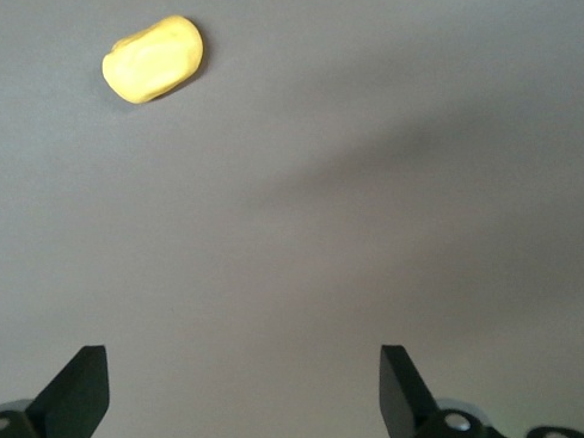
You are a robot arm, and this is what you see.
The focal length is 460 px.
**Distance and direction, both horizontal and vertical, from the gripper's aim to the potato seen at column 153, row 56? Tell me briefly.**
Adjust 96 millimetres left and 168 millimetres up.

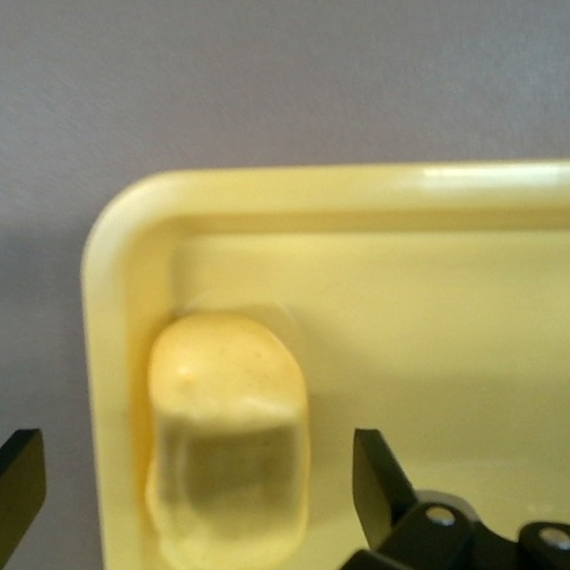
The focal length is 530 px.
**Distance and direction, both horizontal and vertical, from the gripper's aim to the potato seen at column 230, row 443? Tell me briefly.**
Adjust 10 millimetres right and 0 millimetres up.

